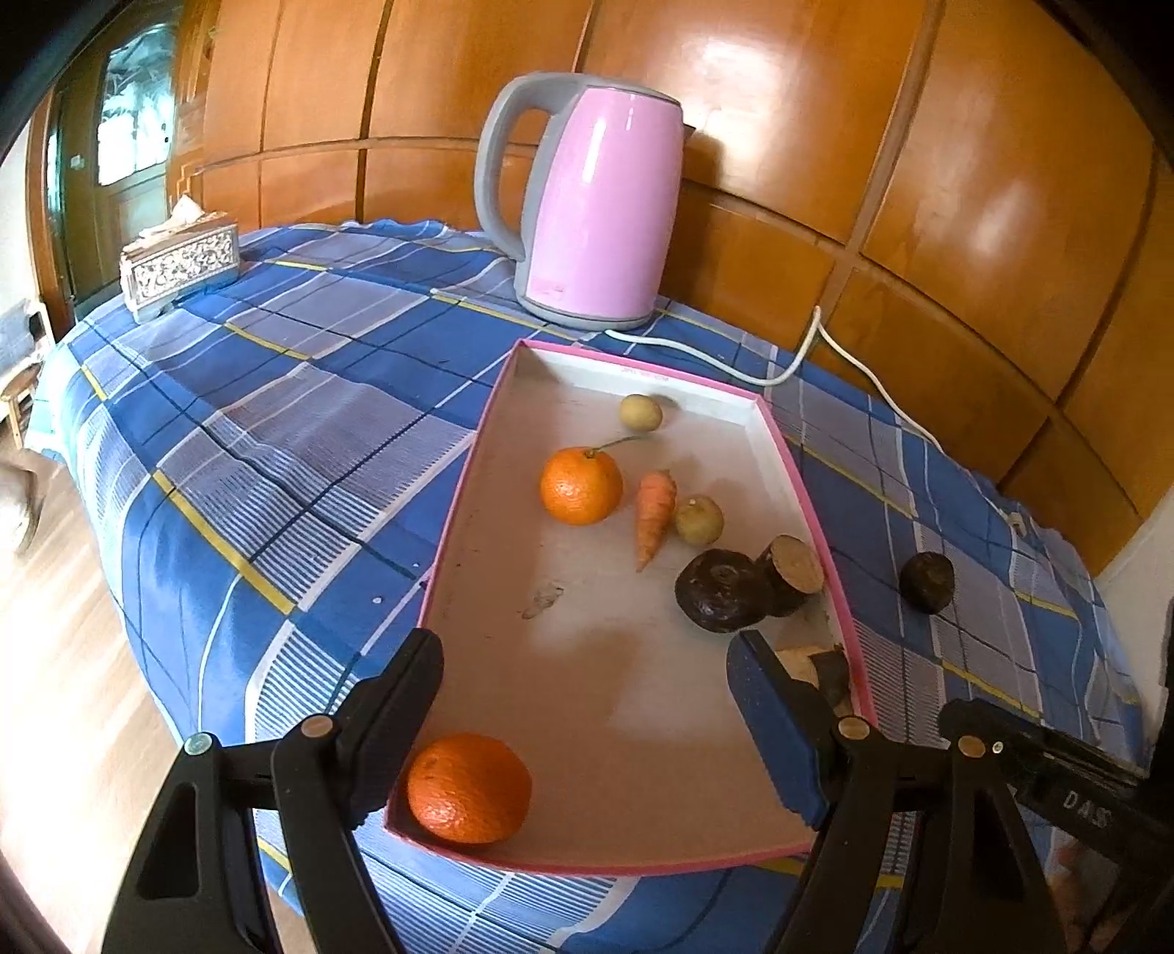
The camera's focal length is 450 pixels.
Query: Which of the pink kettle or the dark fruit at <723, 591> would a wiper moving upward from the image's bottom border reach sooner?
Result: the dark fruit
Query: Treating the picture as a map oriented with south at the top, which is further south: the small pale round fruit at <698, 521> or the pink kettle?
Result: the pink kettle
